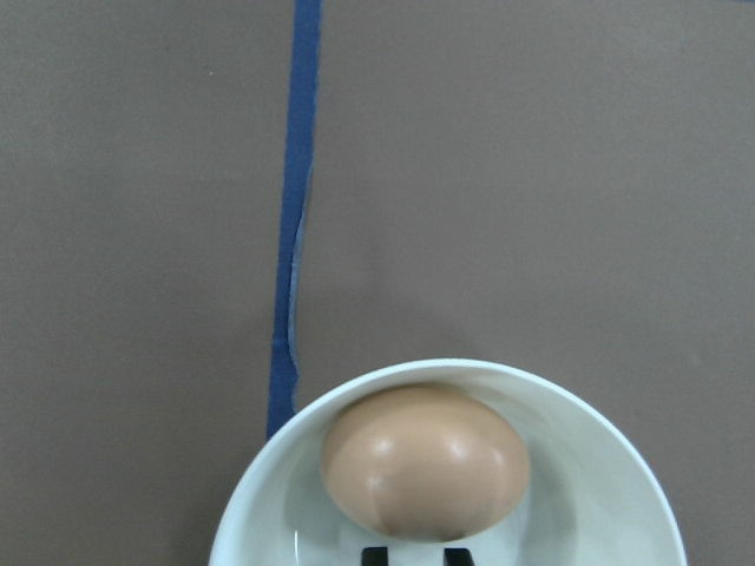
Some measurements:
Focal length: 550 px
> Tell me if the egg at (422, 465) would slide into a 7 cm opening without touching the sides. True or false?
true
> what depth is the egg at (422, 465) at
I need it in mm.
142
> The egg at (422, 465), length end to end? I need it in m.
0.059
